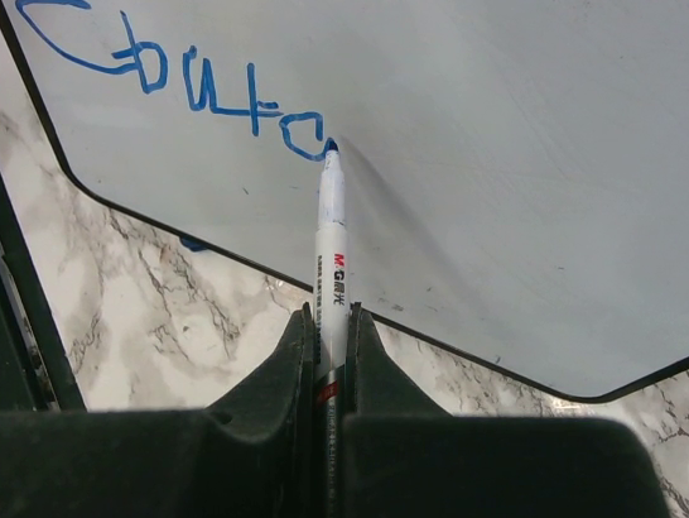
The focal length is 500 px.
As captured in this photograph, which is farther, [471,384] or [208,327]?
[208,327]

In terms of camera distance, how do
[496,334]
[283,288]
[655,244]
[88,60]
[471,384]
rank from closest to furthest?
[655,244] → [88,60] → [496,334] → [471,384] → [283,288]

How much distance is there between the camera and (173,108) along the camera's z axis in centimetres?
19.0

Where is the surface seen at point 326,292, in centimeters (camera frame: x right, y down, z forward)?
(-0.5, 0.9, 13.4)

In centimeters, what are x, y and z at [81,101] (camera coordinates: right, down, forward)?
(-10.8, -6.5, 20.5)

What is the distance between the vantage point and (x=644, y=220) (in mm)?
153

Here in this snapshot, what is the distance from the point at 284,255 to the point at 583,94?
0.506 feet

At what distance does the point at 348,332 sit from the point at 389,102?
0.244 feet

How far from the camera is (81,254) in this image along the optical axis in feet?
1.070

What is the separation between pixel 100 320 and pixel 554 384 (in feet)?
0.908

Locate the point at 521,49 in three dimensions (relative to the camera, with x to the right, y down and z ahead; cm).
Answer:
(4.6, -5.4, 12.6)

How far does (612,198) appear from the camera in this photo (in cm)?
15.1

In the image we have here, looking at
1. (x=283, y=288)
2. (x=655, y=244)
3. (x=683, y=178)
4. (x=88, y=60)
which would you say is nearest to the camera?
(x=683, y=178)

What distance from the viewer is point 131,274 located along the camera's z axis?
1.043 feet

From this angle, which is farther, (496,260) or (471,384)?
(471,384)

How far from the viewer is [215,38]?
6.22 inches

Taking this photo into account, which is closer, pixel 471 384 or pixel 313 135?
pixel 313 135

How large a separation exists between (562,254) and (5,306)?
35.5 centimetres

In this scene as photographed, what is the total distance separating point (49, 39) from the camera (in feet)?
0.607

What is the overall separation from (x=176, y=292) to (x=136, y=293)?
0.090 feet

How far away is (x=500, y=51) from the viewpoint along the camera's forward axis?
0.420 feet

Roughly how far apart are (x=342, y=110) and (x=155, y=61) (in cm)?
7.0

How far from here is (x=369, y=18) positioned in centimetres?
13.4
